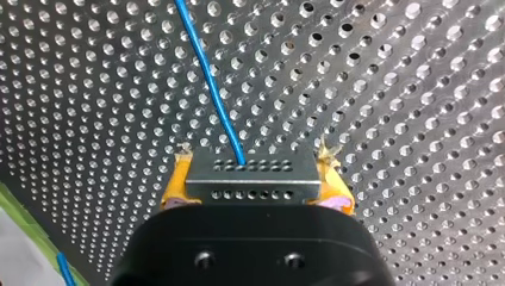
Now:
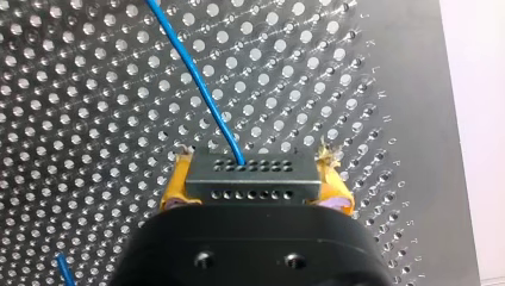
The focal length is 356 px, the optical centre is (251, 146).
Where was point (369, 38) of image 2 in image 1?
out of view
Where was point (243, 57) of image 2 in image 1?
out of view
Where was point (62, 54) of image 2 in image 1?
out of view
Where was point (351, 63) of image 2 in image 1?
out of view
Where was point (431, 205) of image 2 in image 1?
out of view
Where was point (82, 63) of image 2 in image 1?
out of view
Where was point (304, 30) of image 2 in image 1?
out of view
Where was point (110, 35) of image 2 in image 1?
out of view
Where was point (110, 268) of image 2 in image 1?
[369, 135]
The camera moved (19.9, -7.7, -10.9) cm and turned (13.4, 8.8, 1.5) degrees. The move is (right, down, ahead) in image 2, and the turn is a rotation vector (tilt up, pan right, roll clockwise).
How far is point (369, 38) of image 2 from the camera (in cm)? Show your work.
Match in image 1: out of view, so can't triangulate
Depth by eye ≈ 26.2 cm
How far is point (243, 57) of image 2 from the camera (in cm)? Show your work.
Match in image 1: out of view, so can't triangulate
Depth by eye ≈ 27.8 cm
